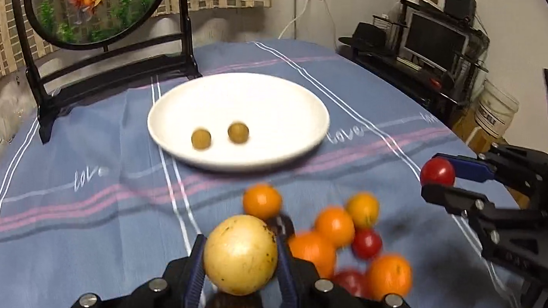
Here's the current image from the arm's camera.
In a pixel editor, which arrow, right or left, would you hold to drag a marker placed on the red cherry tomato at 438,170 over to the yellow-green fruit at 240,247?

left

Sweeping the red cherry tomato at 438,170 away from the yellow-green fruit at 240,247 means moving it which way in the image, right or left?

right

